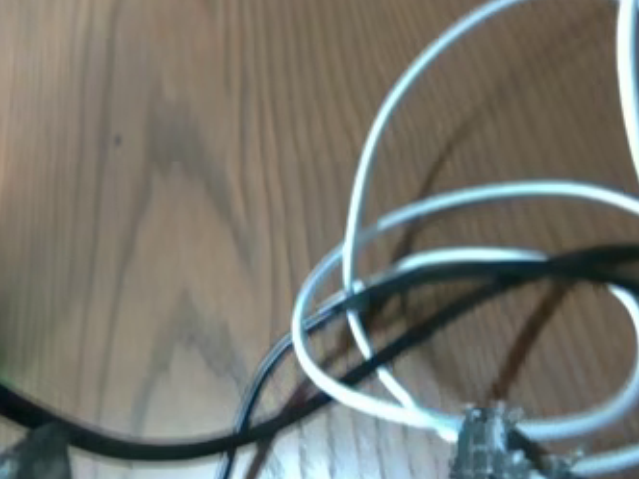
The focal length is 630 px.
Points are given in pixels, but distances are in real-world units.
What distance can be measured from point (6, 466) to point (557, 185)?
17.0 centimetres

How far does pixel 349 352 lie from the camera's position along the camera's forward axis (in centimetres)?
20.3

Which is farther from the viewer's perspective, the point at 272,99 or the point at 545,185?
the point at 272,99

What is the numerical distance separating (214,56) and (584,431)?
8.63 inches

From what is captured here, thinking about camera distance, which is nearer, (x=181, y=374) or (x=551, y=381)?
(x=551, y=381)

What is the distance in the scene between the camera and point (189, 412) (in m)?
0.220

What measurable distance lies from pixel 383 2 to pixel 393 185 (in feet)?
0.279

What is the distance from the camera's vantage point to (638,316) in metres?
0.172

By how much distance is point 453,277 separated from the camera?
198 mm

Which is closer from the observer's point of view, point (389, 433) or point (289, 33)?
point (389, 433)

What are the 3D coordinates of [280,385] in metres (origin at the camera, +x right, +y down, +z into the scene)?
(-0.014, 0.049, 0.209)

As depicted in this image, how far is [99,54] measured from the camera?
33.9cm

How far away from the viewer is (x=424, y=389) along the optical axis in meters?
0.188

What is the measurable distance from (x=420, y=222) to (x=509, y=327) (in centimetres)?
4.6

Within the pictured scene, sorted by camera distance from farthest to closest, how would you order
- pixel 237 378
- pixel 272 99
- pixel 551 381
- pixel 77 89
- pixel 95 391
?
pixel 77 89, pixel 272 99, pixel 95 391, pixel 237 378, pixel 551 381

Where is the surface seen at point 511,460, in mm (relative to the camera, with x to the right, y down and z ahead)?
(24, 28, 82)

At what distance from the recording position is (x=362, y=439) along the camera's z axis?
190 mm

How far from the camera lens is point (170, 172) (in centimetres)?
27.4

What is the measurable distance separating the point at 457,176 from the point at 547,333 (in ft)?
0.196

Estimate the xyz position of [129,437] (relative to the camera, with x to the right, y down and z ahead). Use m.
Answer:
(-0.072, 0.075, 0.227)

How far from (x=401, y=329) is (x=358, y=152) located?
0.070m

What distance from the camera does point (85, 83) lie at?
13.13 inches

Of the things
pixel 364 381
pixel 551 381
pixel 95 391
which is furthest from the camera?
pixel 95 391
